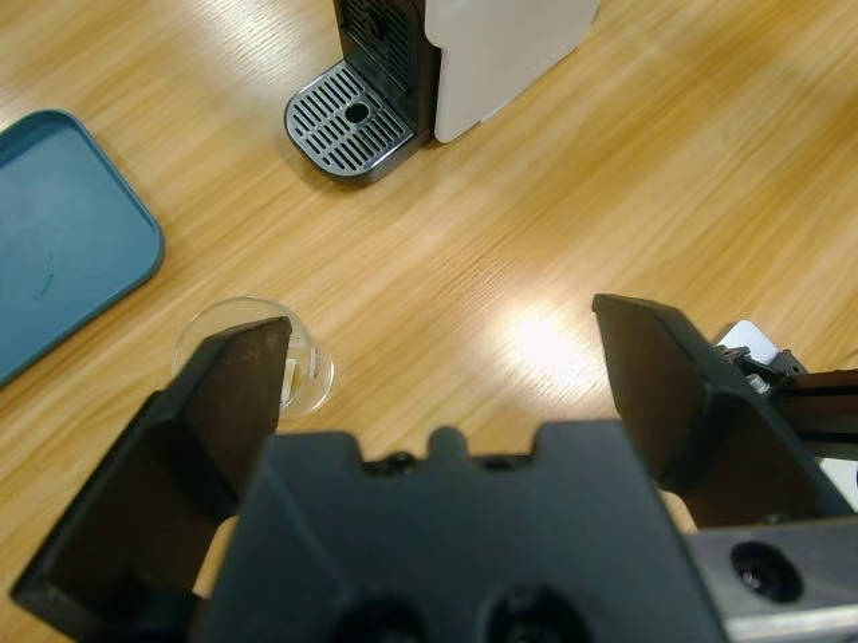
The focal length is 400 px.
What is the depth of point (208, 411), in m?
0.080
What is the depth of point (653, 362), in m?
0.091
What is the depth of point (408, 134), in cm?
30.5
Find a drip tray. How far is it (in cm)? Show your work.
Location: (341, 123)
Opposite edges: (306, 88), (386, 169)
Apparent size = √((386 − 306)² + (169 − 88)²) = 114 px
Real size ≈ 8.5 cm
Distance from the camera = focal length × real size ÷ apparent size = 400 × 8.5 ÷ 114 = 29.8 cm
